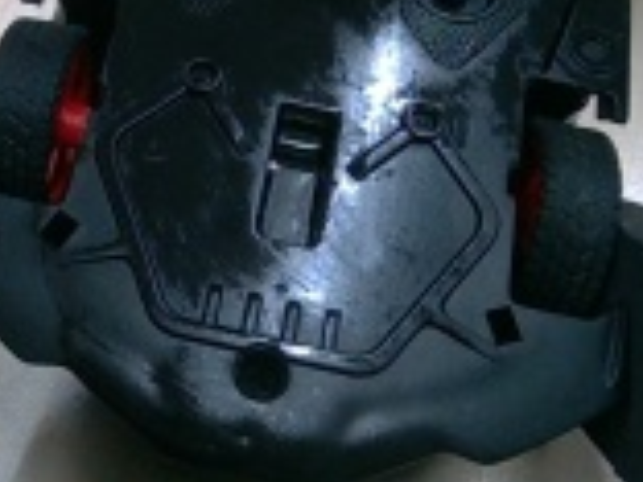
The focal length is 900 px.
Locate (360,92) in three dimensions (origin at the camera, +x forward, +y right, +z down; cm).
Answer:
(8.1, 0.3, -1.3)

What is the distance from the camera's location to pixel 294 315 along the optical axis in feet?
0.25

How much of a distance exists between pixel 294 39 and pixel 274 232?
18 millimetres

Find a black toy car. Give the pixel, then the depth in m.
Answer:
(302,170), 0.080 m

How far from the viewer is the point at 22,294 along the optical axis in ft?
0.26

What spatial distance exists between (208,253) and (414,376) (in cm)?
2.0

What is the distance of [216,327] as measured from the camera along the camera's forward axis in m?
0.07

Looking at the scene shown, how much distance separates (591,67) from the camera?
0.289 ft

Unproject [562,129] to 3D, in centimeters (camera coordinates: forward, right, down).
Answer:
(8.8, 2.2, -1.1)

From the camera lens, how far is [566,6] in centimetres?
8.9

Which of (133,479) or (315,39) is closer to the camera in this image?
(315,39)

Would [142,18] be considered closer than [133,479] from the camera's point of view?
Yes

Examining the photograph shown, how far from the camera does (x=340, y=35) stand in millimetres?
82

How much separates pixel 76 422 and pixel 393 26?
2.46 inches

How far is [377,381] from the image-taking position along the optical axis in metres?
0.08

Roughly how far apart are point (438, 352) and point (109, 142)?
3.4 cm

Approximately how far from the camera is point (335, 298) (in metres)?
0.08
